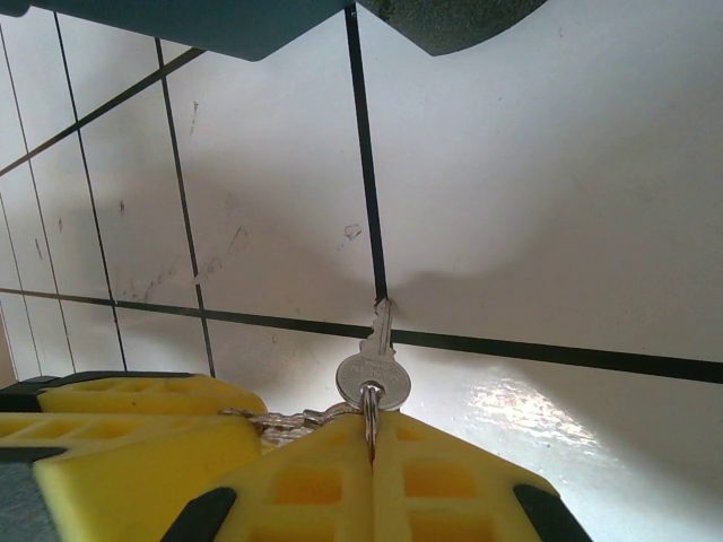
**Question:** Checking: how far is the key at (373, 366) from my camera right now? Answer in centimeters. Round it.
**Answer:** about 10 cm

